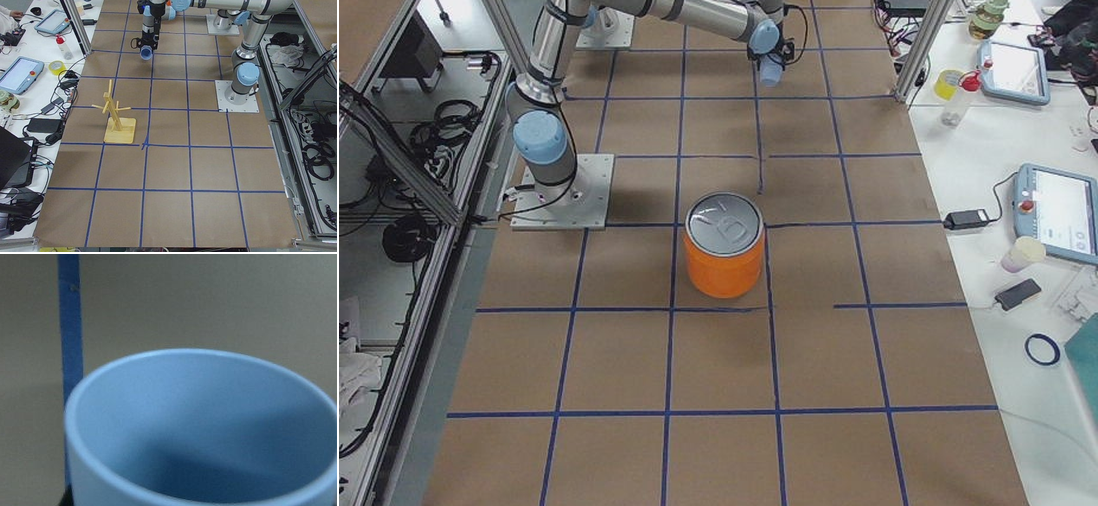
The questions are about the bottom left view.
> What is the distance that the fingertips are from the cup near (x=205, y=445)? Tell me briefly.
The distance separating the cup near (x=205, y=445) from the fingertips is 2.5 cm.
